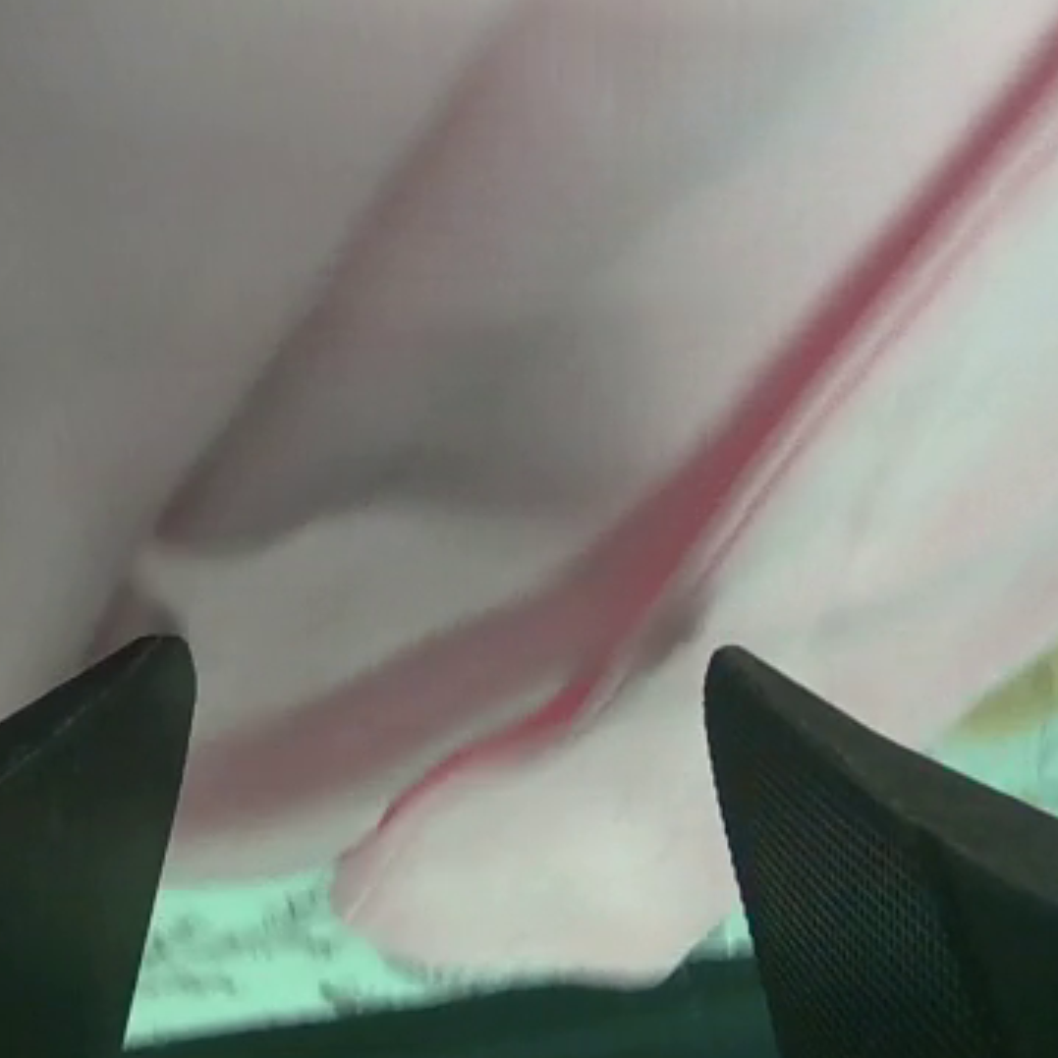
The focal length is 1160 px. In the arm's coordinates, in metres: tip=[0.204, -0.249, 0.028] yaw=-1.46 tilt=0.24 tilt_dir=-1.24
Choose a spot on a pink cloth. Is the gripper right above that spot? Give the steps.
Pink cloth: pixel (475, 263)
Where the gripper would land: (417, 591)
Offset right in the picture ~ 0.007 m
Offset up in the picture ~ 0.052 m
Picture right, in the arm's axes = (cos(yaw), sin(yaw)) = (cos(-1.46), sin(-1.46)) = (0.111, -0.994)
Picture up, in the arm's axes = (-sin(yaw), cos(yaw)) = (0.994, 0.111)
Move = offset right * picture right + offset up * picture up = 0.007 * (0.111, -0.994) + 0.052 * (0.994, 0.111) = (0.052, -0.001) m
New position = tip + move = (0.204, -0.249) + (0.052, -0.001) = (0.256, -0.250) m
Length of the move = sqrt(0.052**2 + (-0.001)**2) = 0.052 m
Lined up (within 0.02 m)? 0.052 >= 0.02, so no
